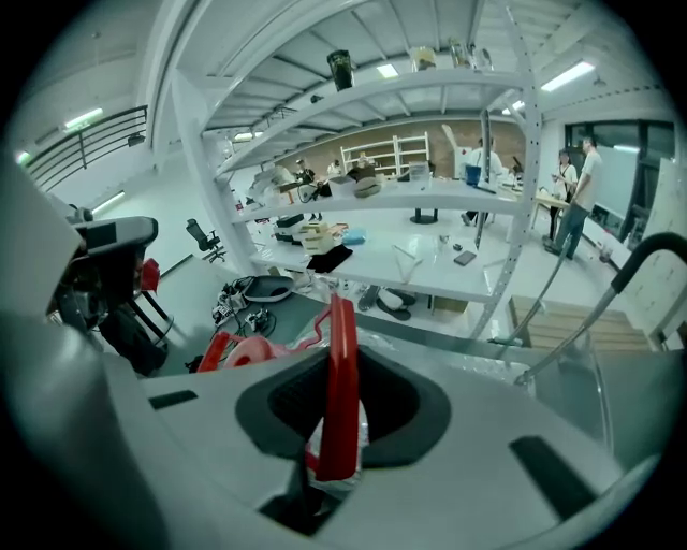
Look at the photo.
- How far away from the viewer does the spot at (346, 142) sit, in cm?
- Its depth is about 508.8 centimeters.
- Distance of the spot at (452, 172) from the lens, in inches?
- 158.6 inches from the camera.
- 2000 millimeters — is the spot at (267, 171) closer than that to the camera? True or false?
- True
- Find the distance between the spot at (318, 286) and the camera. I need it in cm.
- Estimated at 151.7 centimeters.
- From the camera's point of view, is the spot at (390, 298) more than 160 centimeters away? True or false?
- False
